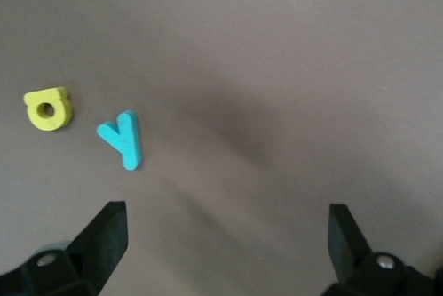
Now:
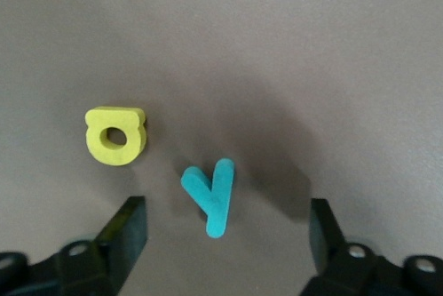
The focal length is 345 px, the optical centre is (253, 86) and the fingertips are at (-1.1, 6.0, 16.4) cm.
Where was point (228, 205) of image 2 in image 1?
[135, 143]
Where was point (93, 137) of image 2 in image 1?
[32, 112]
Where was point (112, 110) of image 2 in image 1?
[41, 90]
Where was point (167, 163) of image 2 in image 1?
[89, 122]
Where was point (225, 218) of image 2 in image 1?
[135, 153]
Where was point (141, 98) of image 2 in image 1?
[62, 78]
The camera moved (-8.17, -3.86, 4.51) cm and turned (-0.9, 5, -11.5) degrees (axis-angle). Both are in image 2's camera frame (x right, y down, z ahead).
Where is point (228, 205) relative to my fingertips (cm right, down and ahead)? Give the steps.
In image 1: (135, 143)
Lens distortion: small
Corrected for the turn = (135, 143) rotated by (0.9, -5, 11.5) degrees = (92, 111)
Disparity in x = 92 - 228 = -136 px
Pixels from centre = 92 - 253 = -161 px
Depth = (focal length * move right - pixels from centre * move ahead) / disparity = (345 * (-8.17) - (-161) * 4.51) / (-136) = (-2818.65 - (-726.11)) / (-136) = -2092.54 / (-136) = 15.4 cm
Right of the camera = (x - centre x) * depth / focal length = (228 - 253) * 15.4 / 345 = -1.1 cm
Down from the camera = (y - centre y) * depth / focal length = (205 - 86) * 15.4 / 345 = 5.3 cm
From the fingertips = (right, down, depth) - fingertips = (-1.1, 5.3, 15.4) - (-1.1, 6.0, 16.4) = (0.0, -0.7, -1.0) cm
Would closing now pinch that exact spot? yes
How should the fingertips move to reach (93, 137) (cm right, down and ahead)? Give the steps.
In image 1: (32, 112)
Lens distortion: small
Corrected for the turn = (32, 112) rotated by (0.9, -5, 11.5) degrees = (-13, 58)
Disparity in x = -13 - 93 = -106 px
Pixels from centre = -13 - 253 = -266 px
Depth = (focal length * move right - pixels from centre * move ahead) / disparity = (345 * (-8.17) - (-266) * 4.51) / (-106) = (-2818.65 - (-1199.66)) / (-106) = -1618.99 / (-106) = 15.3 cm
Right of the camera = (x - centre x) * depth / focal length = (93 - 253) * 15.3 / 345 = -7.1 cm
Down from the camera = (y - centre y) * depth / focal length = (137 - 86) * 15.3 / 345 = 2.3 cm
From the fingertips = (right, down, depth) - fingertips = (-7.1, 2.3, 15.3) - (-1.1, 6.0, 16.4) = (-6.0, -3.7, -1.1) cm
Would closing now pinch that exact spot? no
